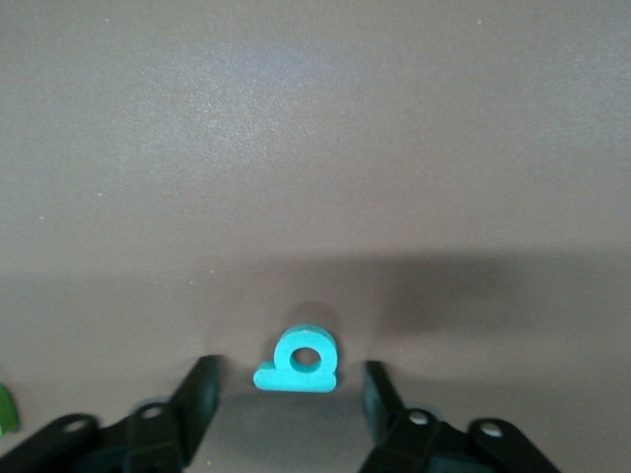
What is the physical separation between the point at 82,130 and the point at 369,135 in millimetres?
114

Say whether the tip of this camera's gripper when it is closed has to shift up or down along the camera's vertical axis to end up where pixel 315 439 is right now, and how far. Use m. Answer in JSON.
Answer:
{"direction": "down", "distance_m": 0.024}

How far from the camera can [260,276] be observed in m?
0.15

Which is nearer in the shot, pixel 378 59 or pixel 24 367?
pixel 378 59

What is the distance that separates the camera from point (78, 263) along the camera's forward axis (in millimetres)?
158

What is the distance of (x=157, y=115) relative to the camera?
5.87 inches

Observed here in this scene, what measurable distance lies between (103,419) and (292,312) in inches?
3.82

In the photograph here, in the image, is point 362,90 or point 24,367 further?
point 24,367

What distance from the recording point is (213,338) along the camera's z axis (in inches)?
6.17

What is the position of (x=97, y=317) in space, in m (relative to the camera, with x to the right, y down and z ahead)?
(-0.093, 0.034, 0.160)

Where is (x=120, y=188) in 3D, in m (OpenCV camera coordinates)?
(-0.080, -0.020, 0.153)

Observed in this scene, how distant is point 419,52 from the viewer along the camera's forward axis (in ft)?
0.46

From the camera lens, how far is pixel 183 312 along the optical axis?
0.514 feet

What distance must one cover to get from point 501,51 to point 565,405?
138mm

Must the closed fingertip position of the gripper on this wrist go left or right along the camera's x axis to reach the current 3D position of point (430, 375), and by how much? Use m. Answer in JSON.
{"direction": "right", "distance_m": 0.056}

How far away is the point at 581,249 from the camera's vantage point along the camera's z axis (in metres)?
0.14

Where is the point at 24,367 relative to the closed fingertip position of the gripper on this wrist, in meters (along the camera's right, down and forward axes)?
(-0.117, -0.004, 0.001)

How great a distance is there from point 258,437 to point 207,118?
0.13 m

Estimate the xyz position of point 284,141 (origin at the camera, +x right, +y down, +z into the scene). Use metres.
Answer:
(-0.013, -0.037, 0.146)

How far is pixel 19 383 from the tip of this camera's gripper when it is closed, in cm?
12.0

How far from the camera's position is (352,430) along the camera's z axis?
15.6 cm

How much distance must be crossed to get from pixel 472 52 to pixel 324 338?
119 millimetres

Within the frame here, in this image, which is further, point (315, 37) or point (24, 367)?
point (24, 367)

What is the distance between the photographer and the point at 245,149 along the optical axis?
14.8cm

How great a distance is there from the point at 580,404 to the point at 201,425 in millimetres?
147
